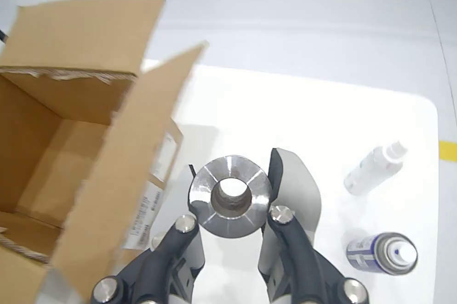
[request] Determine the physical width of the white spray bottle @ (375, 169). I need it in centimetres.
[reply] approx. 3.9 cm
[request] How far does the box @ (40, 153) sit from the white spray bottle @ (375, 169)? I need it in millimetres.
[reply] approx. 600 mm
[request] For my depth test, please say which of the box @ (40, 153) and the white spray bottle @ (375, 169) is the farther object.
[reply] the box
